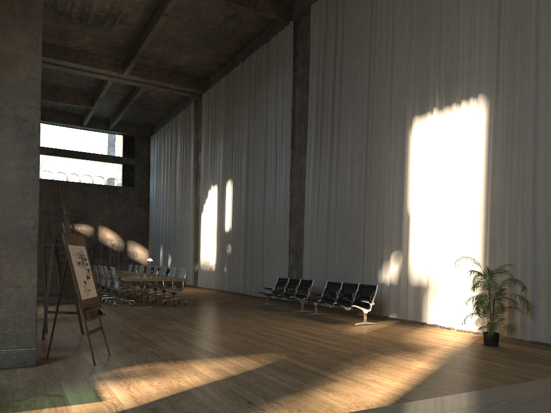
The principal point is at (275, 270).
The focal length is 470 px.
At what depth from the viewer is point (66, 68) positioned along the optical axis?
19.0 meters

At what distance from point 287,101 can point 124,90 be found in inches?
458

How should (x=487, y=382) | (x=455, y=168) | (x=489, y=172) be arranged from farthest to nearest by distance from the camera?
(x=455, y=168), (x=489, y=172), (x=487, y=382)

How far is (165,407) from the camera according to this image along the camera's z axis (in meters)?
4.00

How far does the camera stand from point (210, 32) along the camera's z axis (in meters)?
16.8

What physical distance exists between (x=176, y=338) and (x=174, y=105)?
66.0ft

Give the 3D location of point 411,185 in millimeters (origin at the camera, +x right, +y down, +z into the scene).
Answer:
(2902, -1812, 10059)

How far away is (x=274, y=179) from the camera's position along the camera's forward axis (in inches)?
606

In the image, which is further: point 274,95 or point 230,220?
point 230,220

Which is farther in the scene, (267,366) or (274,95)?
(274,95)

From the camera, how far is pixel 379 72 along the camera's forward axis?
36.3 ft

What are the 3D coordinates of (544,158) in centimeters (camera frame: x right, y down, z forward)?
(433, -181, 762)

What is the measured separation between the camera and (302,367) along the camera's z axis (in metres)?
5.68

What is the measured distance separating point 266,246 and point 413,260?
21.8 feet

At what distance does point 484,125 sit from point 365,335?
4.42 m

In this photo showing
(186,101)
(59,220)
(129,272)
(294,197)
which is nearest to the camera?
(294,197)

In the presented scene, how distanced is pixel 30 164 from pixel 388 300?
7.90 meters

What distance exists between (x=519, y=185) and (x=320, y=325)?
442 cm

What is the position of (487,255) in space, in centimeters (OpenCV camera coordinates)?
(383, -28, 854)

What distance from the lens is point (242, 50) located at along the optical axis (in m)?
17.9

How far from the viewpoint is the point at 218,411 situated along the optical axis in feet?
13.0

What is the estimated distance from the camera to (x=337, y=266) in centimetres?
1243

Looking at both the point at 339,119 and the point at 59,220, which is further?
the point at 59,220
